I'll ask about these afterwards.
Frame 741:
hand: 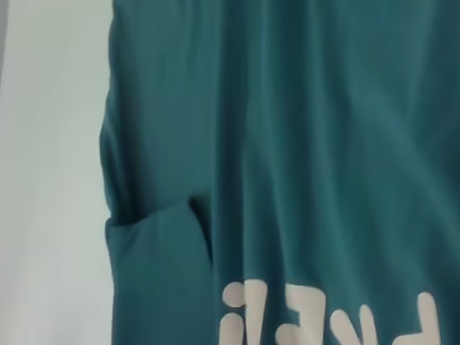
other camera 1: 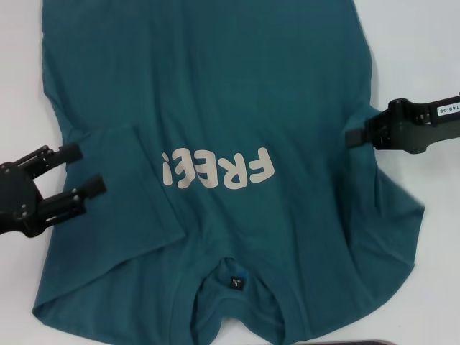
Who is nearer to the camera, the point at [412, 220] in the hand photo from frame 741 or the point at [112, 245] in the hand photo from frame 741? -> the point at [412, 220] in the hand photo from frame 741
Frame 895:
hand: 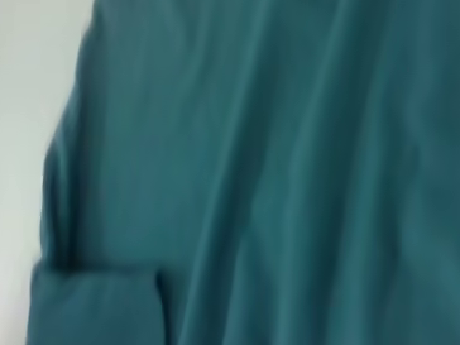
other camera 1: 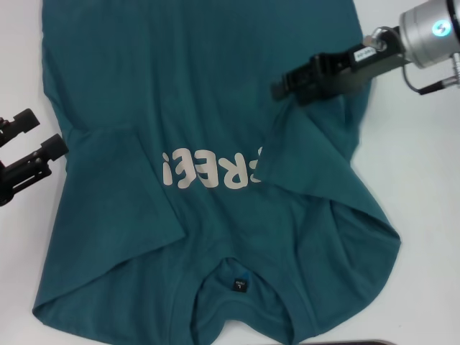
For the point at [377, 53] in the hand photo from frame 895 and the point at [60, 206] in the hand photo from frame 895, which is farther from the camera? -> the point at [60, 206] in the hand photo from frame 895
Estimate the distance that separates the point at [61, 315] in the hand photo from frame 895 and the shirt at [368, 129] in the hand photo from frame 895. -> about 19.8 centimeters
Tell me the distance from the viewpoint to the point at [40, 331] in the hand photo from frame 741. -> about 68.6 centimeters
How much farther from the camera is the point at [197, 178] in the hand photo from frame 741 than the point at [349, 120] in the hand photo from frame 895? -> 12.3 centimeters
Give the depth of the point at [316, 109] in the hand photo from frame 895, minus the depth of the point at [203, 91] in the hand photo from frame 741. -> -12.3 centimeters
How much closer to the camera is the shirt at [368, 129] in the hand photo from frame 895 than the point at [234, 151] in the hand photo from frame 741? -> 9.2 centimeters
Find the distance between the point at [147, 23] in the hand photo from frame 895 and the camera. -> about 46.7 centimeters
